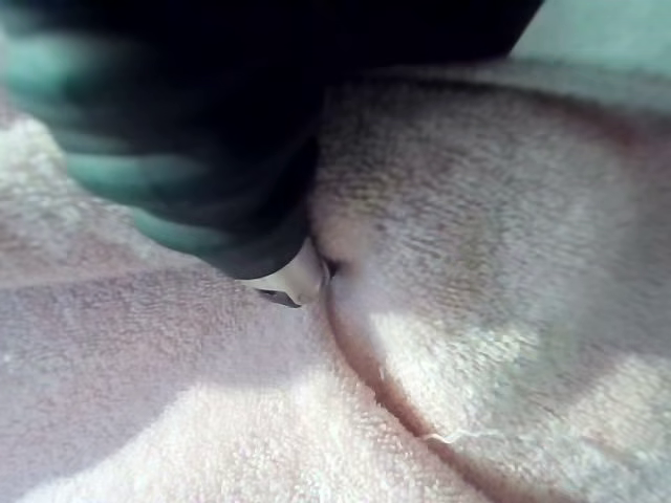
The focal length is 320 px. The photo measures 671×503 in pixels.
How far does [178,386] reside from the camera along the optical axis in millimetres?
114

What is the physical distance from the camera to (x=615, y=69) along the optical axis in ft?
0.325

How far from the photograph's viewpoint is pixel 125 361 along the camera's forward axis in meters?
0.114

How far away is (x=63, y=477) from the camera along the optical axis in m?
0.118

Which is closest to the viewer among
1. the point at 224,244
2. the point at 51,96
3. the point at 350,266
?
the point at 51,96

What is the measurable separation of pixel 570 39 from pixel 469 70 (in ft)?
0.106

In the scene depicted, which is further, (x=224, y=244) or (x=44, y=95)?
(x=224, y=244)

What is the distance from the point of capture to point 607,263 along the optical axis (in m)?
0.114

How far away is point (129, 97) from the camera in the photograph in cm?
4.9

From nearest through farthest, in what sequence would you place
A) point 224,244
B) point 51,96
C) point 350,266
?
point 51,96, point 224,244, point 350,266

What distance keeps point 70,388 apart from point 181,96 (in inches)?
4.76

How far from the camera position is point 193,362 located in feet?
0.382

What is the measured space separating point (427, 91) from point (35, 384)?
17.5cm

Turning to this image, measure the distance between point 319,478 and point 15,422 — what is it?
0.115m

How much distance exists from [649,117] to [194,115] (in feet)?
0.471

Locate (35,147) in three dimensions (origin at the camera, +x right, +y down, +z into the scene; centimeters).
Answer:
(-9.3, -3.7, 9.9)

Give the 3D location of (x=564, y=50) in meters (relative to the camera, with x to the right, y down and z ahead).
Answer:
(0.077, -0.070, 0.102)

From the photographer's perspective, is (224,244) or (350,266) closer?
(224,244)

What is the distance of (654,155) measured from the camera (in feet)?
0.350

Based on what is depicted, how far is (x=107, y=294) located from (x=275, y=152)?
0.282 feet

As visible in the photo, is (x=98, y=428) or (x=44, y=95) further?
(x=98, y=428)

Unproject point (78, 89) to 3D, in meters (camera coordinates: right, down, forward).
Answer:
(-0.037, -0.026, 0.046)

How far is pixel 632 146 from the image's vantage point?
0.368 ft
